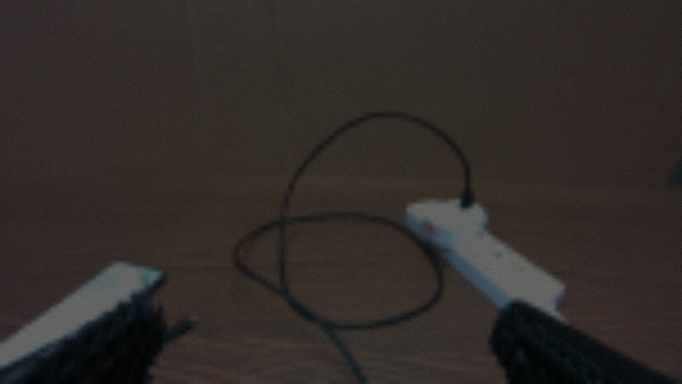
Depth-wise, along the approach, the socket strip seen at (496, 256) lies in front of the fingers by 23.7 cm.
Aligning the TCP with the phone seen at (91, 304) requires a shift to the left.
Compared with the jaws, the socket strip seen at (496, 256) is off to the right.
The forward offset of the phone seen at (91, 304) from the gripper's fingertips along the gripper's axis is 19.1 cm.
